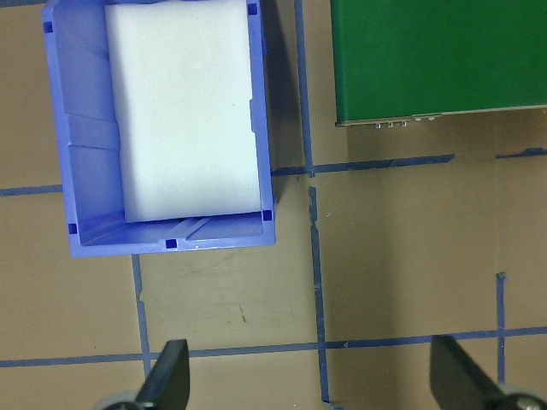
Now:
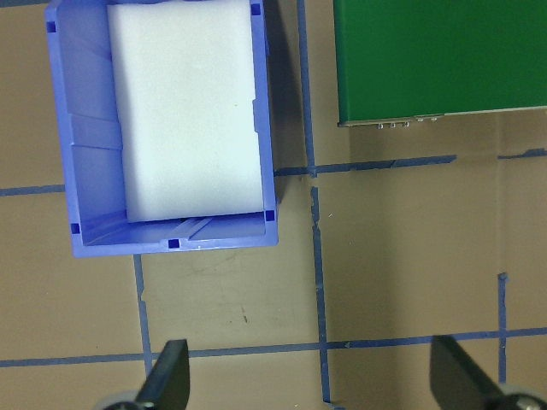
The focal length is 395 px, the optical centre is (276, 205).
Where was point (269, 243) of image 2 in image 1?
[267, 242]
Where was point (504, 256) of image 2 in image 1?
[503, 256]
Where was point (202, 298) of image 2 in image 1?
[200, 298]
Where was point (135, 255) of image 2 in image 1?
[133, 255]
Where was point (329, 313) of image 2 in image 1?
[327, 312]
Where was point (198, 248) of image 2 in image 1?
[196, 248]
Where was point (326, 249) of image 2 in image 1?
[325, 249]
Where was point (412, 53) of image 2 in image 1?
[409, 52]
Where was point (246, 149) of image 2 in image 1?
[244, 149]
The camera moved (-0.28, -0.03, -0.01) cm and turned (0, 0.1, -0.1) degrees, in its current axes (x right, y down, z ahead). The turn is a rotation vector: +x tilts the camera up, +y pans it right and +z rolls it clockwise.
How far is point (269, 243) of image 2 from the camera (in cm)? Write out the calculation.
In image 1: (267, 242)
Lens distortion: small
Without the rotation = (267, 242) rotated by (0, -0.1, 0.1) degrees = (266, 242)
Parallax in x = 266 - 269 = -3 px, too small to triangulate
Depth: about 37.4 cm
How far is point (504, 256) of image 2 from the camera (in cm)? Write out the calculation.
In image 1: (503, 256)
Lens distortion: small
Without the rotation = (503, 256) rotated by (0, -0.1, 0.1) degrees = (502, 256)
Parallax in x = 502 - 504 = -2 px, too small to triangulate
Depth: about 50.7 cm
